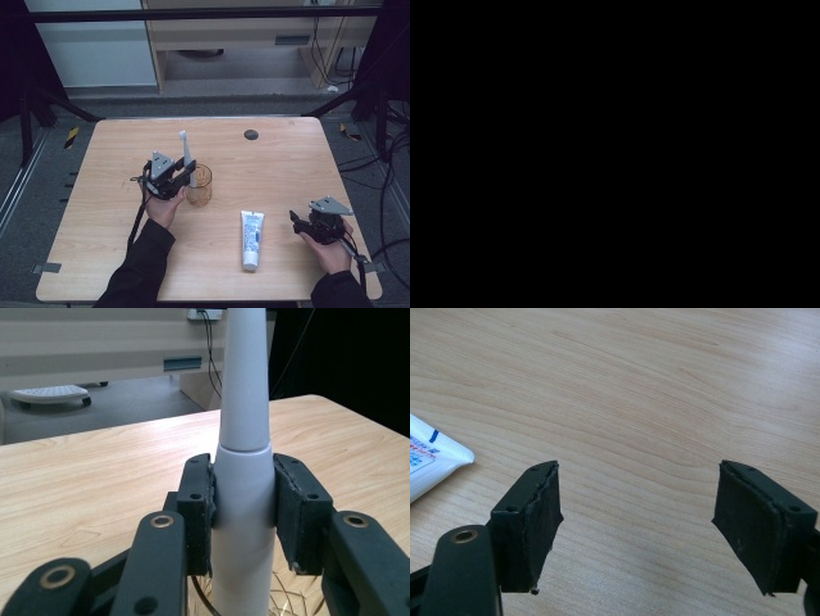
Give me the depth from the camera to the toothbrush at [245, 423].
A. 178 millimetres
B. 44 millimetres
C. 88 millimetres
C. 88 millimetres
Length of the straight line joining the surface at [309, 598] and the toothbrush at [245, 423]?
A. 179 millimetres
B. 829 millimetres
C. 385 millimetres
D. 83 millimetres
A. 179 millimetres
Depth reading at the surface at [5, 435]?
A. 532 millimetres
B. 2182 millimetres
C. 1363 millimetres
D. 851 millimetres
C. 1363 millimetres
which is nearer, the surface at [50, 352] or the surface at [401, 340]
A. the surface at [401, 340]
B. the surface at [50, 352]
A. the surface at [401, 340]
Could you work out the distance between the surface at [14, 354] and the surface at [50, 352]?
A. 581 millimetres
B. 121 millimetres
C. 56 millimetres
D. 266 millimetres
B. 121 millimetres
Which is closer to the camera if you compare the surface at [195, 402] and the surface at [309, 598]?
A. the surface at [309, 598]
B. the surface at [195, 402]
A. the surface at [309, 598]
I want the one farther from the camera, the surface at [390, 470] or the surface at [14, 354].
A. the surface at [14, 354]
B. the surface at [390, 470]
A. the surface at [14, 354]
